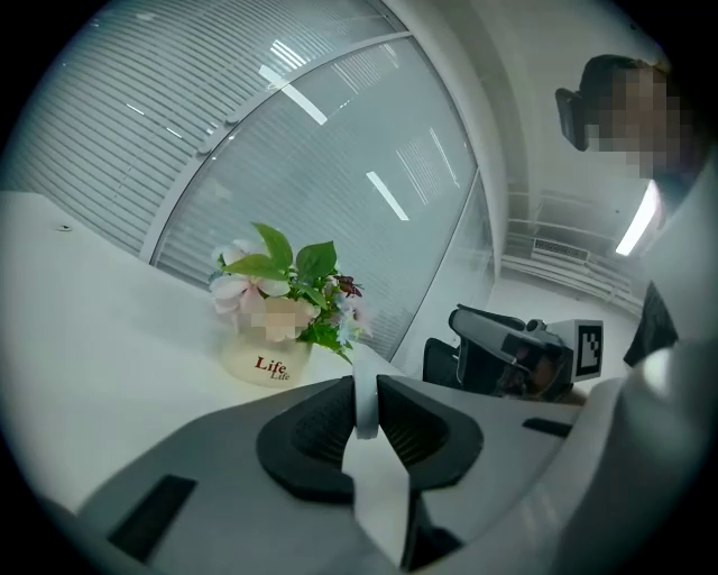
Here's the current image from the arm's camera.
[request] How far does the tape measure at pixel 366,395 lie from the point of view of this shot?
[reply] About 9.8 cm
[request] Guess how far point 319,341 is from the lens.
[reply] About 20.8 cm
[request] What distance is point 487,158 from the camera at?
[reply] About 112.9 cm
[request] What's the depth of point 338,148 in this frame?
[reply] About 43.2 cm
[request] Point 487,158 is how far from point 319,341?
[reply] About 204.4 cm
